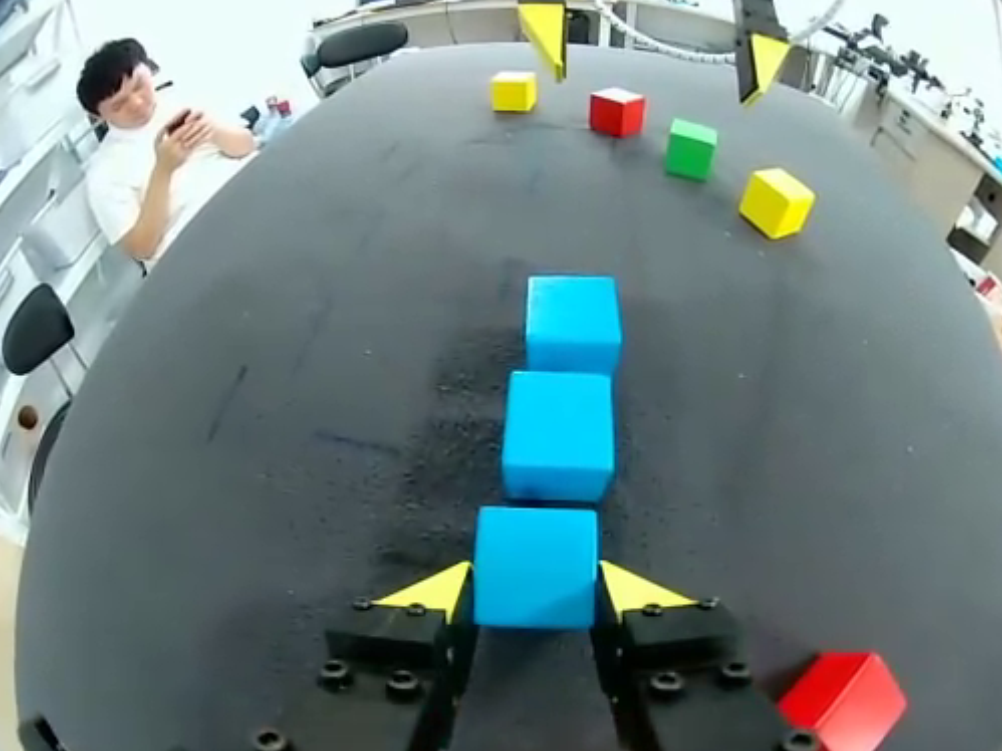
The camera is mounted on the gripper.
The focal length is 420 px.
the blue cube @ (535, 551) grip opening - 2.9 centimetres
distance camera to the yellow end cube @ (780, 199) - 18.3 centimetres
Euclidean distance the blue cube @ (535, 551) to the red cube @ (615, 107) - 29.5 centimetres
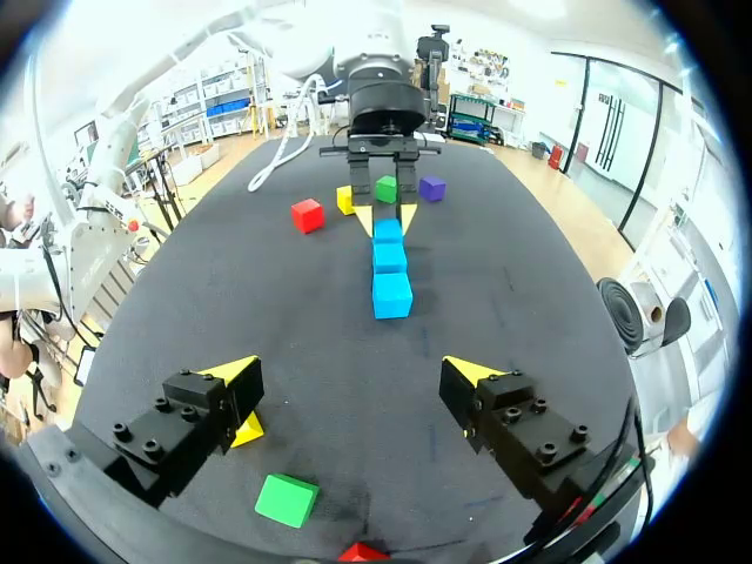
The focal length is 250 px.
distance camera to the small purple cube @ (431, 185) - 35.3 centimetres
Euclidean distance the small purple cube @ (431, 185) to the green cube @ (388, 182) - 6.8 centimetres
